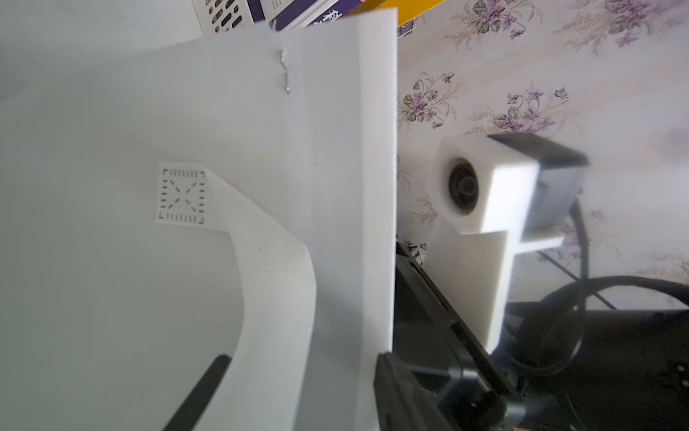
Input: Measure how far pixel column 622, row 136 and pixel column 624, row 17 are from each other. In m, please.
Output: around 0.189 metres
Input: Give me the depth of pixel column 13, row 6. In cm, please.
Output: around 22.7 centimetres
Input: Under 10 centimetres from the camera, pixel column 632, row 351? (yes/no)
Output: no
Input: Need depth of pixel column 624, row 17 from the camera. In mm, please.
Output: around 562 millimetres
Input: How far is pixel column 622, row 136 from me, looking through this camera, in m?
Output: around 0.615 metres
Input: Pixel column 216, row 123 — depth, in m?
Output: around 0.100 metres
